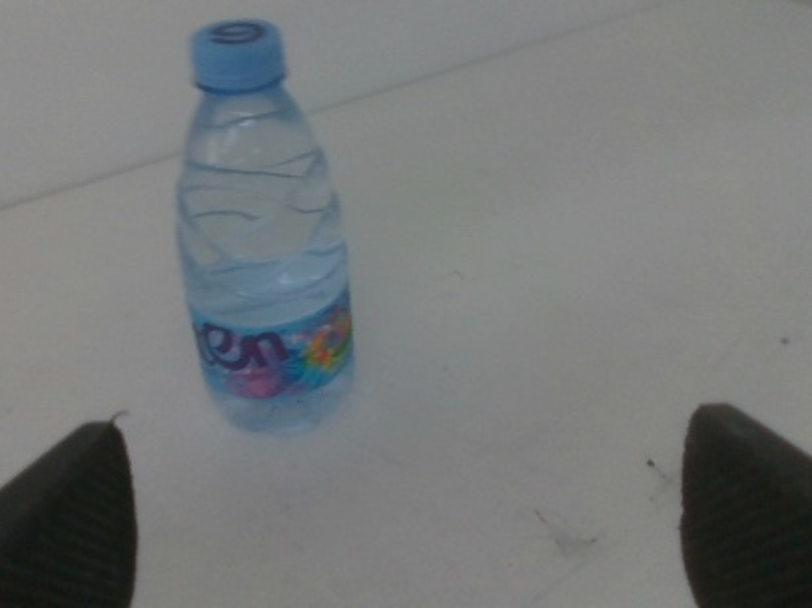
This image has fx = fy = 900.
1. Camera view: the bottle left or right of the gripper?
left
2. How far ahead, along the approach direction, is the bottle from the gripper fingers? Give it in inches. Just the number.
7.9
